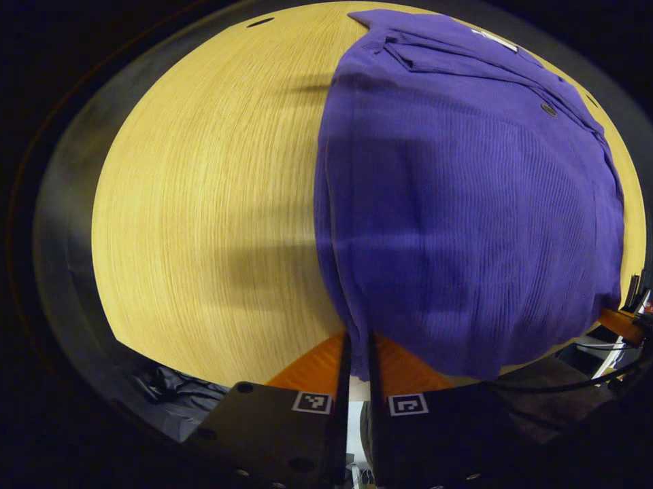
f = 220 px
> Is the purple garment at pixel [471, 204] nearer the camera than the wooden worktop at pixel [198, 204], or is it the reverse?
The purple garment, I think.
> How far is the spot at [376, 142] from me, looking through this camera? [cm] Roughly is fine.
Its depth is about 12 centimeters.
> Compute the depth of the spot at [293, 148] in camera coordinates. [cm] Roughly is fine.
That's 13 centimeters.
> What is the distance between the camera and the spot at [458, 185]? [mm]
112 millimeters, roughly.
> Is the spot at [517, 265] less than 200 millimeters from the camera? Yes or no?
Yes.
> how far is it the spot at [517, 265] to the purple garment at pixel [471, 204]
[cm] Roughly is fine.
Just about 6 centimeters.
